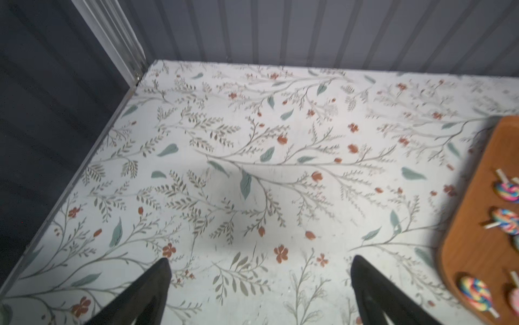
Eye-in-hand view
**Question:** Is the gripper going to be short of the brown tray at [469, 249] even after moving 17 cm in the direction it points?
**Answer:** no

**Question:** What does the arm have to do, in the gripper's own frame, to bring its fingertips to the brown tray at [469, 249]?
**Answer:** Shift 22.9 cm to the right, 8.1 cm down and 7.4 cm forward.

